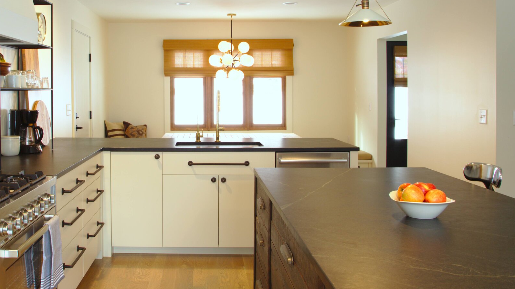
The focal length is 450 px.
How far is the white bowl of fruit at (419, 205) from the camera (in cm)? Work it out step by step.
Edges: (389, 194), (447, 206)
Actual size ≈ 20.7 cm
Size in the image = sqrt((447 - 389)^2 + (206 - 194)^2) = 59 px
Depth = focal length * actual size / size in the image = 450 * 20.7 / 59 = 157.9 cm
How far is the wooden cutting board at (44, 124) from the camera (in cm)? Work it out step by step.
Edges: (36, 100), (48, 144)
Actual size ≈ 37.9 cm
Size in the image = sqrt((48 - 36)^2 + (144 - 100)^2) = 46 px
Depth = focal length * actual size / size in the image = 450 * 37.9 / 46 = 370.8 cm
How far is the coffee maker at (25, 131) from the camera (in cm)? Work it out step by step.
Edges: (26, 109), (26, 153)
Actual size ≈ 31.7 cm
Size in the image = 153 - 109 = 44 px
Depth = focal length * actual size / size in the image = 450 * 31.7 / 44 = 324.2 cm
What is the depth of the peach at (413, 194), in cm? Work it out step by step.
Edges: (400, 196), (424, 196)
Actual size ≈ 8.5 cm
Size in the image = 424 - 400 = 24 px
Depth = focal length * actual size / size in the image = 450 * 8.5 / 24 = 159.4 cm
